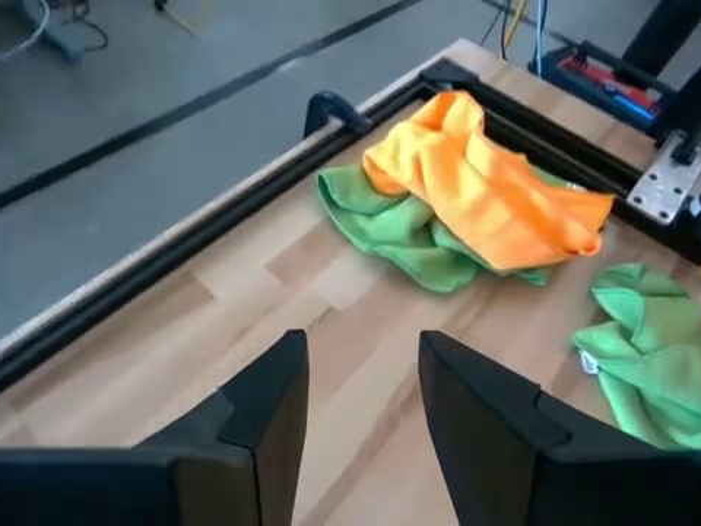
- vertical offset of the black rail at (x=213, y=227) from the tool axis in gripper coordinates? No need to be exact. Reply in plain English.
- It's 63 millimetres down.
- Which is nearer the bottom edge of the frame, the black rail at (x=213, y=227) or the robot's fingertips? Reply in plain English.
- The robot's fingertips are nearer the bottom of the frame than the black rail at (x=213, y=227).
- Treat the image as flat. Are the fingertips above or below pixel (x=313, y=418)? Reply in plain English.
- The fingertips appear above pixel (x=313, y=418) in the image.
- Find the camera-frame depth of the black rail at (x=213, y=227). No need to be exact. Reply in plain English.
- Somewhere near 457 millimetres.
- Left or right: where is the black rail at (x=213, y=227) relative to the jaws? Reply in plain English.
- Pretty sure it's left.
